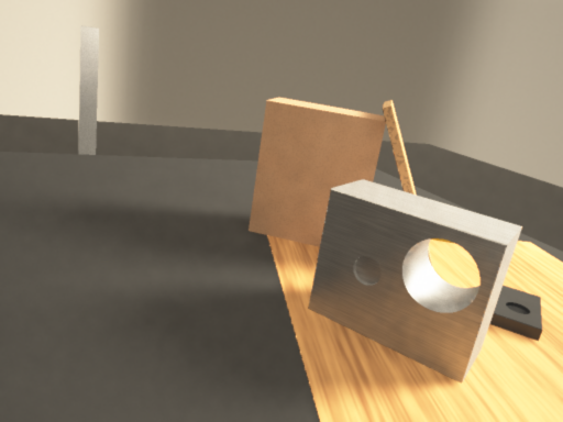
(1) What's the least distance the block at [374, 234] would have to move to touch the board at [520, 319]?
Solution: Roughly 4.2 cm.
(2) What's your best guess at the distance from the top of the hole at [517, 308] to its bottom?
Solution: Roughly 0.3 cm.
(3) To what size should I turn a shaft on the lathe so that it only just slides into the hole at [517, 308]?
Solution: Roughly 1.7 cm.
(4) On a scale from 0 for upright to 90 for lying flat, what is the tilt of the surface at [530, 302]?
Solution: Roughly 89 degrees.
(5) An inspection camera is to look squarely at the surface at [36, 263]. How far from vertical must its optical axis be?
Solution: Roughly 0 degrees.
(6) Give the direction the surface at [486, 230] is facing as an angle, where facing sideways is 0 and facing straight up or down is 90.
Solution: Roughly 90 degrees.
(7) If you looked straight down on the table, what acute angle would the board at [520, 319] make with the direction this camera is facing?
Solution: Roughly 24 degrees.
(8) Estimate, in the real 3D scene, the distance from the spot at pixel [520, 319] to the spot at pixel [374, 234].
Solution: Roughly 14.1 cm.
